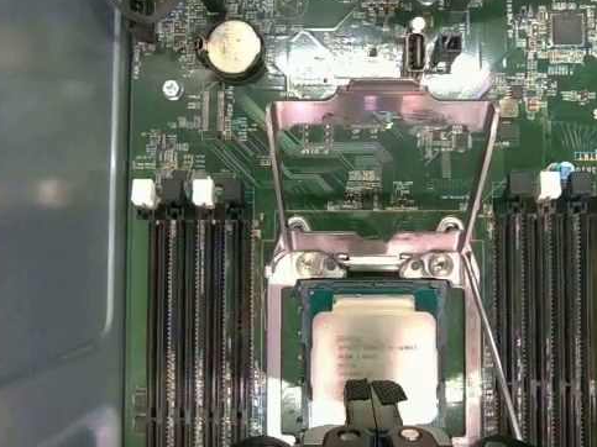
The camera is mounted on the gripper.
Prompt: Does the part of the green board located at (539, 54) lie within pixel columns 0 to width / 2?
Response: No

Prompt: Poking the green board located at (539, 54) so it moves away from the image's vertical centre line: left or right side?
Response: Left

